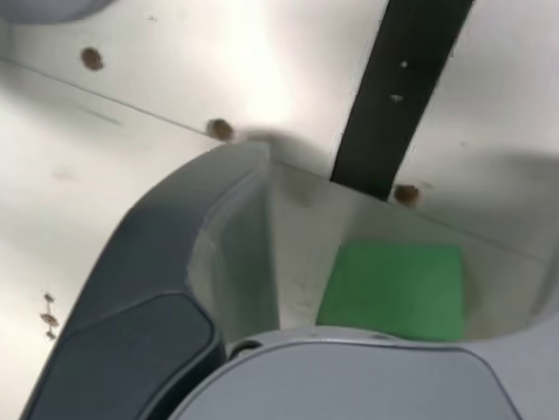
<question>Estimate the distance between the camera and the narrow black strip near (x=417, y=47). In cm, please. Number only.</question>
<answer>12.1</answer>
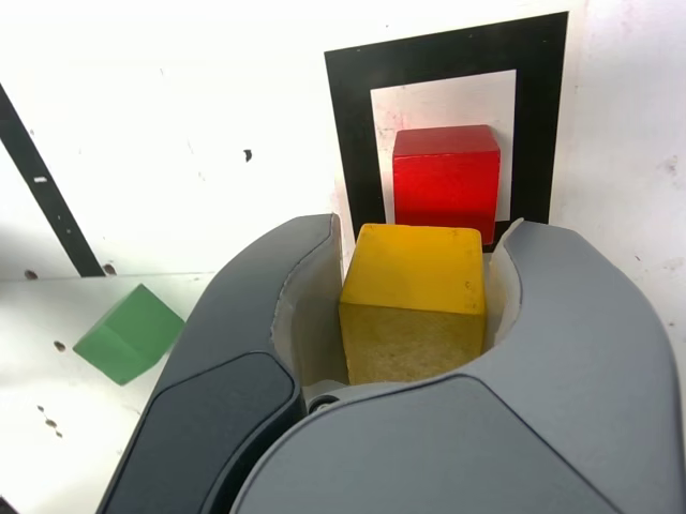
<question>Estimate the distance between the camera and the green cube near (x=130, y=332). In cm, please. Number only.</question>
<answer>24.9</answer>
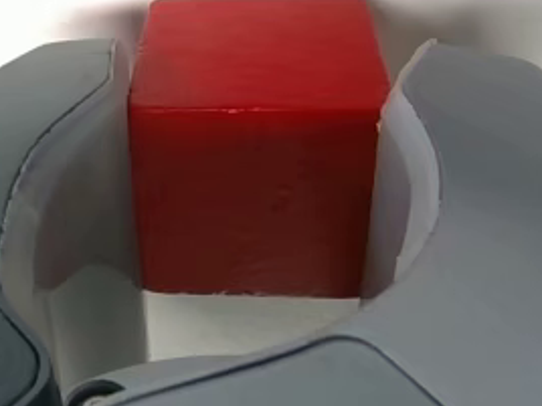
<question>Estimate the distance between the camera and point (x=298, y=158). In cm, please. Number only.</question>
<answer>11.8</answer>
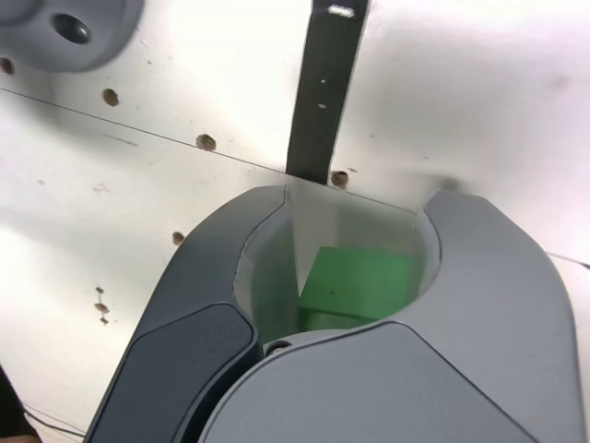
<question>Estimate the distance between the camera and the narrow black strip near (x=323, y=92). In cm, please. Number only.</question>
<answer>14.2</answer>
